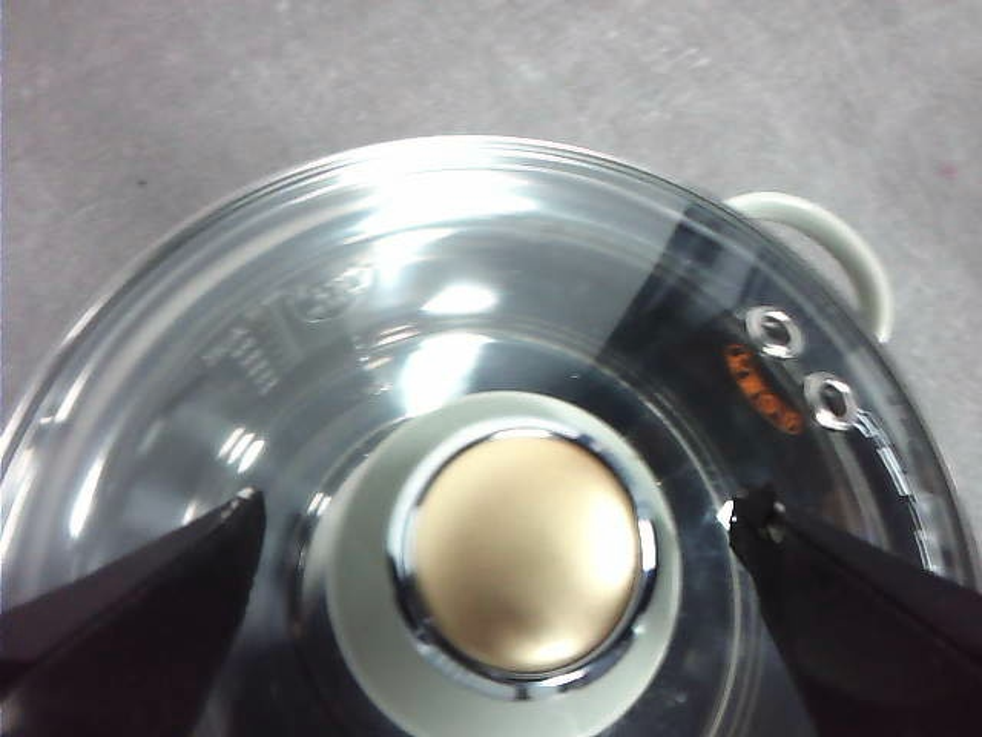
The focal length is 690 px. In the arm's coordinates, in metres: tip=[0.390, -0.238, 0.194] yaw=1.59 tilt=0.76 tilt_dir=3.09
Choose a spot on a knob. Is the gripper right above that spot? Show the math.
Knob: at (525, 558)
Spot straight below the gripper: (502, 510)
Error right in the picture ~ 0.003 m
Error up in the picture ~ -0.010 m
Picture right, in the arm's axes = (cos(yaw), sin(yaw)) = (cos(1.59), sin(1.59)) = (-0.019, 1.000)
Picture up, in the arm's axes = (-sin(yaw), cos(yaw)) = (-1.000, -0.019)
Move = error right * picture right + error up * picture up = 0.003 * (-0.019, 1.000) + (-0.010) * (-1.000, -0.019) = (0.010, 0.003) m
Goal = tip + move = (0.390, -0.238) + (0.010, 0.003) = (0.400, -0.235) m
Distance to move = sqrt(0.010**2 + 0.003**2) = 0.010 m
Lined up (within 0.02 m)? 0.010 < 0.02, so yes
